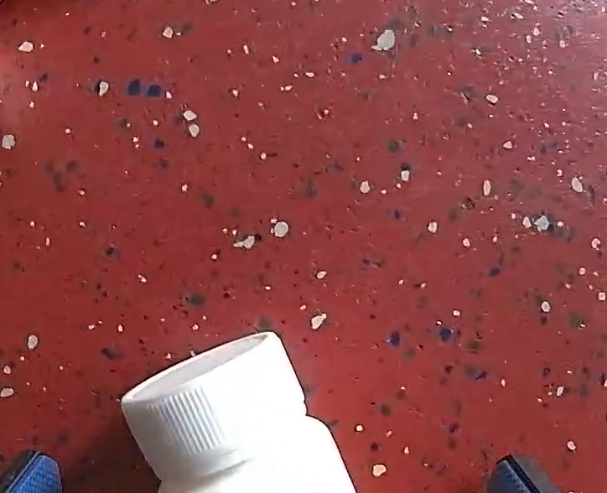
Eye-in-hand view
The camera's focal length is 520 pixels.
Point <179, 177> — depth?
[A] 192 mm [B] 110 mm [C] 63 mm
[B] 110 mm
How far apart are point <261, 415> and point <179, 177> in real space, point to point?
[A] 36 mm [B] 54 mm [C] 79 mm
[B] 54 mm
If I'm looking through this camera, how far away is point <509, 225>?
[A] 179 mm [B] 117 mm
[B] 117 mm
